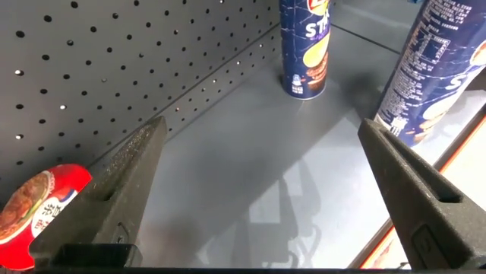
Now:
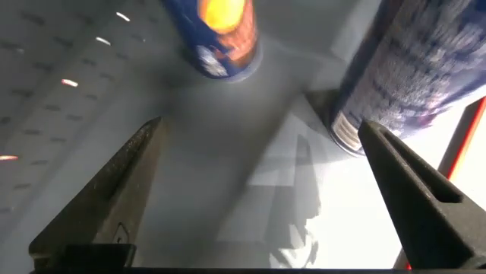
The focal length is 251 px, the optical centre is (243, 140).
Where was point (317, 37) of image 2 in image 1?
[362, 84]
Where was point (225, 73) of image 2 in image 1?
[301, 91]
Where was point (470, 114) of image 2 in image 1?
[455, 142]
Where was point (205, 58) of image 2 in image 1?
[295, 82]
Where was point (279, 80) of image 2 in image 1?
[334, 103]
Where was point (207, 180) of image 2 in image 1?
[279, 149]
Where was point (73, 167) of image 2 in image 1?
[199, 128]
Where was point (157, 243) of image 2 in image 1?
[243, 176]
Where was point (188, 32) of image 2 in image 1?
[291, 64]
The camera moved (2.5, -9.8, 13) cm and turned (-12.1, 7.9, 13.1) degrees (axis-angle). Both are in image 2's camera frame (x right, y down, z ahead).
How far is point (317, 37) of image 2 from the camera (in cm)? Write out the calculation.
Same point in image 1: (362, 84)
Lens distortion: small
Corrected for the turn = (362, 84) rotated by (12.1, -7.9, -13.1) degrees = (308, 6)
Parallax in y = 6 - 37 = -31 px
Pixels from centre = 6 - 140 = -134 px
Depth = (focal length * move down - pixels from centre * move ahead) / parallax = (251 * (-9.8) - (-134) * 13) / (-31) = (-2459.8 - (-1742)) / (-31) = -717.8 / (-31) = 23.2 cm
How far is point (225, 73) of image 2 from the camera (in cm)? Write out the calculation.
Same point in image 1: (301, 91)
Lens distortion: small
Corrected for the turn = (301, 91) rotated by (12.1, -7.9, -13.1) degrees = (249, 26)
Parallax in y = 26 - 73 = -47 px
Pixels from centre = 26 - 140 = -114 px
Depth = (focal length * move down - pixels from centre * move ahead) / parallax = (251 * (-9.8) - (-114) * 13) / (-47) = (-2459.8 - (-1482)) / (-47) = -977.8 / (-47) = 20.8 cm
